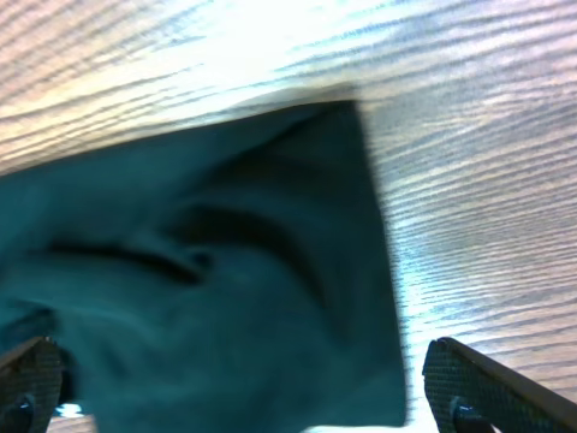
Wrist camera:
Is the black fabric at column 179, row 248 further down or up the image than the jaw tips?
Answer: The black fabric at column 179, row 248 is further up in the image.
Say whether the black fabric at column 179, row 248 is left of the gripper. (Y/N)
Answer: Y
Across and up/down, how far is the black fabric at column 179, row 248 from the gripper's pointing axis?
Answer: The gripper should go 0.034 m left and 0.033 m down.
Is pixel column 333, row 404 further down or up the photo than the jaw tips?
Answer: In the photo, pixel column 333, row 404 appears further down.
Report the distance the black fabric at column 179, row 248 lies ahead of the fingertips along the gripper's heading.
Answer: That'd be 0.113 m.
